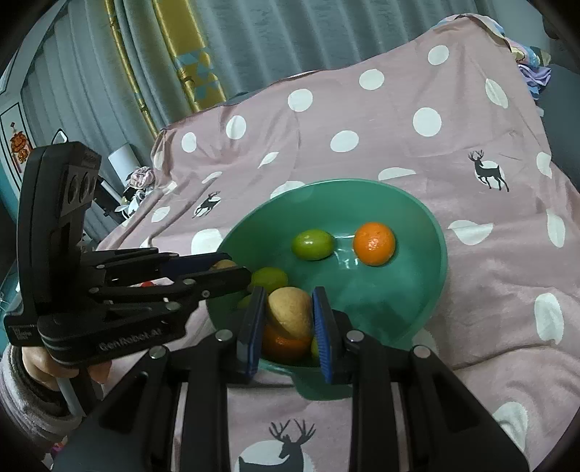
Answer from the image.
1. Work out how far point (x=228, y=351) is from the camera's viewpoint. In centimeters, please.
7.2 centimeters
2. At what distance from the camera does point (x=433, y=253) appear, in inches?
5.9 inches
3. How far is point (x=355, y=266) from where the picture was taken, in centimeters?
24.0 centimeters
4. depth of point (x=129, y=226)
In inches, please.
21.2 inches
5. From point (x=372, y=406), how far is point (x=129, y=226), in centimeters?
70.9 centimeters
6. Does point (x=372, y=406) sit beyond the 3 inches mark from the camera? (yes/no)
no
